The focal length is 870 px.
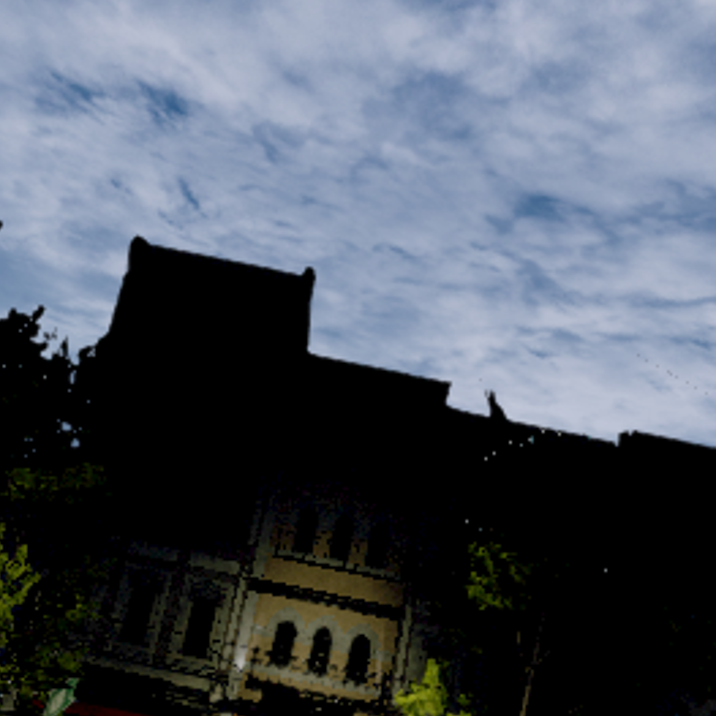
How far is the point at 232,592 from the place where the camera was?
23.6 meters

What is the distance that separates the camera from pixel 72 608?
19.6 meters

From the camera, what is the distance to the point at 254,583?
77.0 ft

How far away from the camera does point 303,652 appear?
23.5m

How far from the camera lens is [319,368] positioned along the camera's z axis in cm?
2470

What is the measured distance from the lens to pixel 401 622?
2340 cm

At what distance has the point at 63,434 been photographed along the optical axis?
65.9 feet
